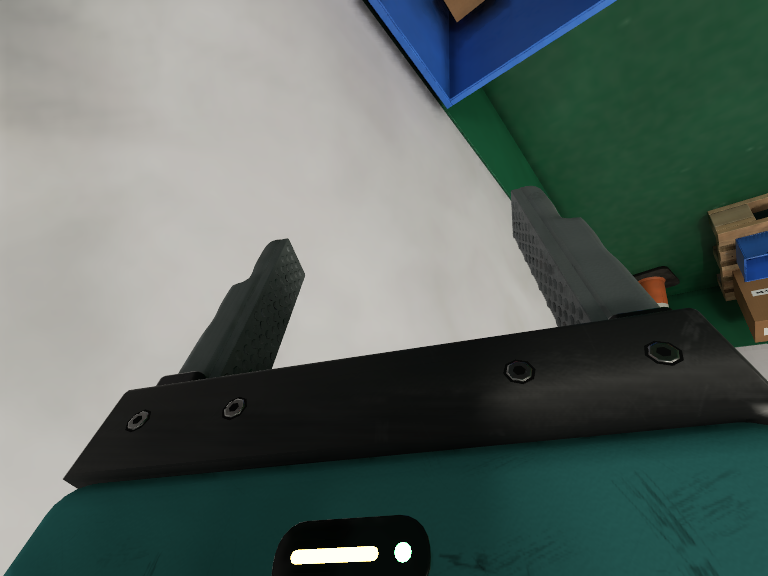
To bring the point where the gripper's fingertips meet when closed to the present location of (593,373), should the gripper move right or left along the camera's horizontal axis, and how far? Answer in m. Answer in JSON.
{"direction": "right", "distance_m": 0.025}

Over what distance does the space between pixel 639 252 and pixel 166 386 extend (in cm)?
256.4

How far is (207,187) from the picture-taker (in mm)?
388

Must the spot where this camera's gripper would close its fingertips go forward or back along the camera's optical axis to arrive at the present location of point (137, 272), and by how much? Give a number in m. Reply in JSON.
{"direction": "forward", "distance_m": 0.164}

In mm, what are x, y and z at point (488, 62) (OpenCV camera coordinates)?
(254, -548, 887)

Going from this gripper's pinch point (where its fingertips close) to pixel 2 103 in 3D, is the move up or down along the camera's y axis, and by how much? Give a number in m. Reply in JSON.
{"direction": "up", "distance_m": 0.118}

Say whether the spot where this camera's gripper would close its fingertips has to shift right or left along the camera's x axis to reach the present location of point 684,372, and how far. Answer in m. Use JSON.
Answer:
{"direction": "right", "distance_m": 0.036}

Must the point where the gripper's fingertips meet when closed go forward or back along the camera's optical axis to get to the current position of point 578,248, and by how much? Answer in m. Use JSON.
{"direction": "back", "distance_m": 0.052}

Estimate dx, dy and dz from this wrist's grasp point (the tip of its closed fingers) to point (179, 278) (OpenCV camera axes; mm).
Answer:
(-197, 13, 190)

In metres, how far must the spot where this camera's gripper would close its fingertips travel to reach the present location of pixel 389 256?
0.466

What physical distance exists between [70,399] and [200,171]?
0.241 meters

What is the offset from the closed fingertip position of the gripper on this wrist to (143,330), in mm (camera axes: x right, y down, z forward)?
(-209, 57, 156)

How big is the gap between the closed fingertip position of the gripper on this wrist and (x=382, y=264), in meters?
0.443

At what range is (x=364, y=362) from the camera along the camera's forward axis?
0.068 meters

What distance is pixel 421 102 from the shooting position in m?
0.896

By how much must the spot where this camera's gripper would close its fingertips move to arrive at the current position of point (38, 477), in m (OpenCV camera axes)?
(-0.232, 0.145, 0.088)

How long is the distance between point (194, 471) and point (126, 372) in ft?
0.954

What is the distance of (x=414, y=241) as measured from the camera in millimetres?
693

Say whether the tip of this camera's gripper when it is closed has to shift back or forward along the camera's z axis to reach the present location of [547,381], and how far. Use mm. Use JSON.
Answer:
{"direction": "back", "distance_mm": 96}

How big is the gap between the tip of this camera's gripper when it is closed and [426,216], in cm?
62.5
